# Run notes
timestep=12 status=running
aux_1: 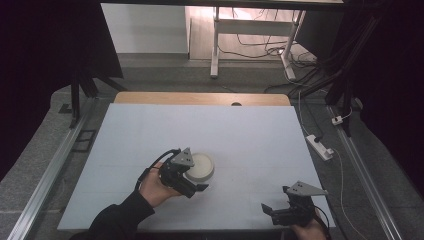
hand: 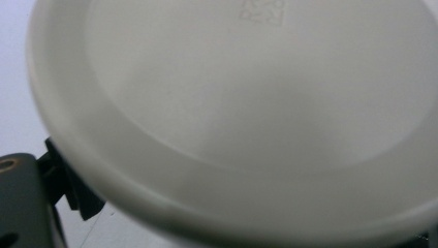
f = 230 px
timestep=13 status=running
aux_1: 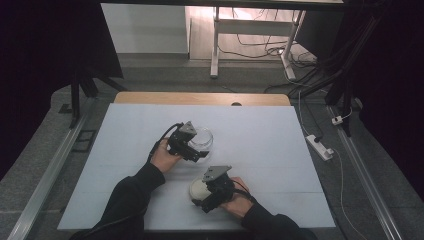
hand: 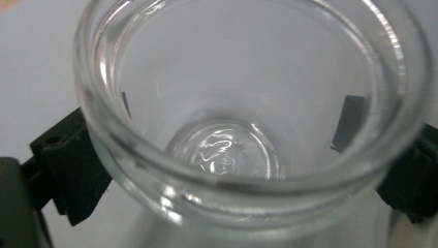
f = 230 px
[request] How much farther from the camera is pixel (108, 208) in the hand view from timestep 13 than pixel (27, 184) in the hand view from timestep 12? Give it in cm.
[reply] 6.5 cm.
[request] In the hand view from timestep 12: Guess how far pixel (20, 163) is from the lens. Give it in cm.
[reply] 6.9 cm.
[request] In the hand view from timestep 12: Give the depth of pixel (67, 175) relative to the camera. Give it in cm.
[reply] 7.4 cm.
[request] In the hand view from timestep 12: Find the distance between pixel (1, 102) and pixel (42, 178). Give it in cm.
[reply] 20.3 cm.
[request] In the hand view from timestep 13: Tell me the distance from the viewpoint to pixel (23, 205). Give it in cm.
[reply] 5.3 cm.
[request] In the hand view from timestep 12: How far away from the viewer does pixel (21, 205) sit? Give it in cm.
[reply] 5.6 cm.
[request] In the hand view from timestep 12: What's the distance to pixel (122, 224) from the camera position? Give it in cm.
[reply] 16.3 cm.
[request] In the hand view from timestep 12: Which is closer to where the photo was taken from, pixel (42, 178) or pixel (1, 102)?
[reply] Pixel (42, 178).
